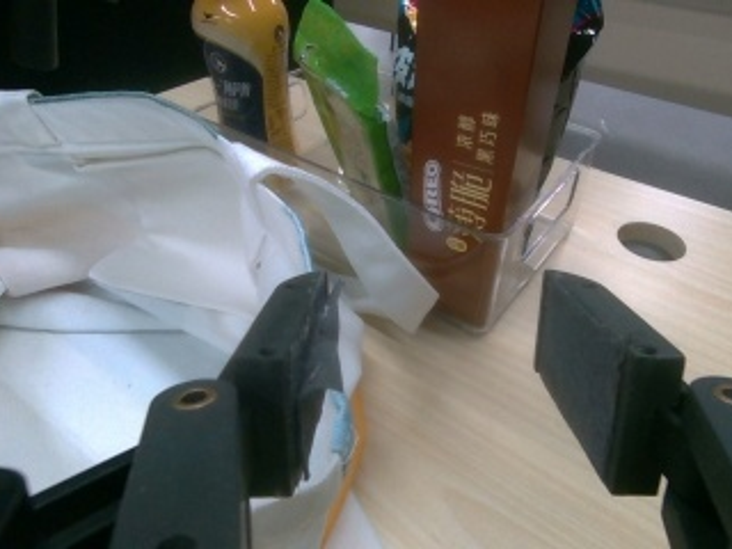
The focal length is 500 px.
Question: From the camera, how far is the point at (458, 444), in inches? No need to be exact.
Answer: about 10 inches

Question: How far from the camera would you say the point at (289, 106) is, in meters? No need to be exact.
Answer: about 0.35 meters

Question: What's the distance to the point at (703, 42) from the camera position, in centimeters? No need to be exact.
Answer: about 122 centimeters

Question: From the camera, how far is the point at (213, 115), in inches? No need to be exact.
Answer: about 15 inches

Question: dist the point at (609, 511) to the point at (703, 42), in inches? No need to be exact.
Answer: about 57 inches

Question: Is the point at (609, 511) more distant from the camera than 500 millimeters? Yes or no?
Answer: no

